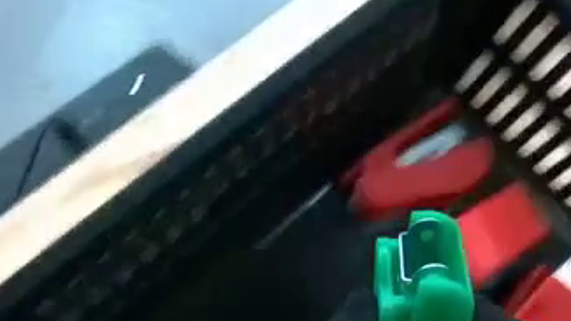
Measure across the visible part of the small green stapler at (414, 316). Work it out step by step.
True span ≈ 1.5 cm
Edge pixels: (379, 319), (473, 312)
Span in pixels = √((473 - 379)² + (319 - 312)²) = 94 px
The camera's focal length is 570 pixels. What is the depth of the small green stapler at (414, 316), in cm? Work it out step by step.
Distance from the camera = focal length · true span / span in pixels = 570 · 1.5 / 94 = 9.1 cm
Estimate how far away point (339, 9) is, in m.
0.18
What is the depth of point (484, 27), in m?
0.15
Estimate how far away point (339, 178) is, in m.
0.16
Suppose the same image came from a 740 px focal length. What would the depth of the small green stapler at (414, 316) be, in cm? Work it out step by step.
Distance from the camera = focal length · true span / span in pixels = 740 · 1.5 / 94 = 11.8 cm
